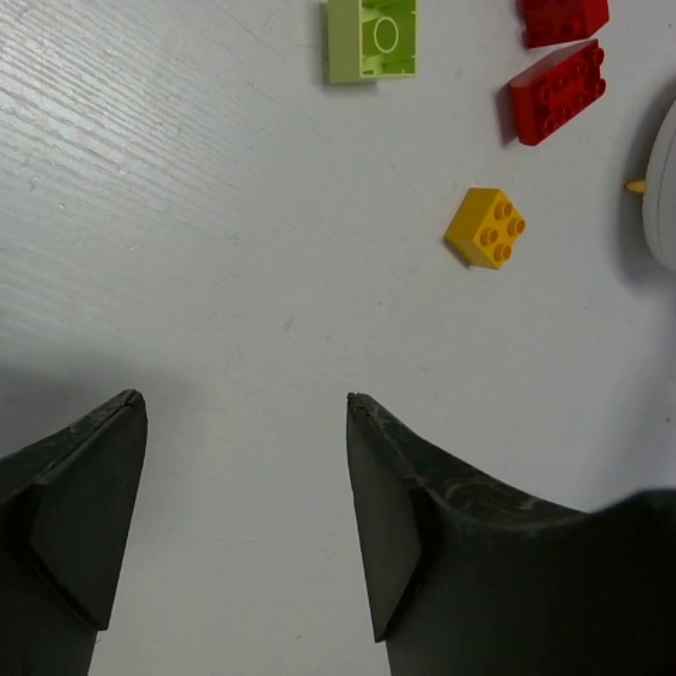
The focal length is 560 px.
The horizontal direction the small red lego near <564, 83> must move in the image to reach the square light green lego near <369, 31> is left.
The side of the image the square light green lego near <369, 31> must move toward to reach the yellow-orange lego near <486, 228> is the right.
